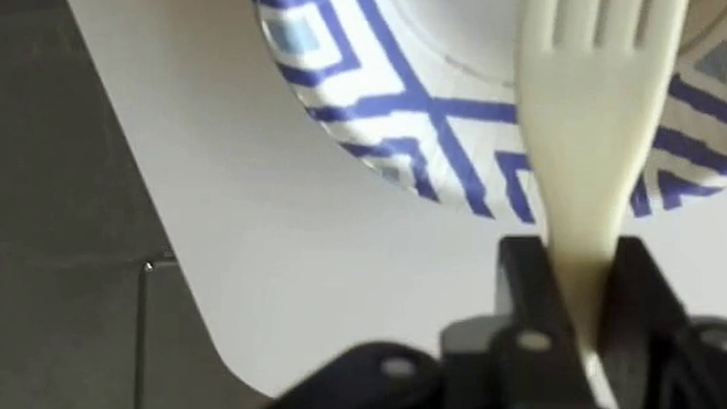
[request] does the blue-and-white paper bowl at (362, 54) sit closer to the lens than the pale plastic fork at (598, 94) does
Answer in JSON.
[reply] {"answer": false}
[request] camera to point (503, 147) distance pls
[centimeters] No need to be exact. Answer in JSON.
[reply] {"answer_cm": 27}
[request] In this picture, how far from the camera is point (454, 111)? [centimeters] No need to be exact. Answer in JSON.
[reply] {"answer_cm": 27}
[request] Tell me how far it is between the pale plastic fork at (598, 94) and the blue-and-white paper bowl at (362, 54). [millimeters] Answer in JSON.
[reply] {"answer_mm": 97}
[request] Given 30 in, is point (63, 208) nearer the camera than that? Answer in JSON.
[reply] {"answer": false}
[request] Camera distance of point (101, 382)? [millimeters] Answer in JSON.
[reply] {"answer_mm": 1627}
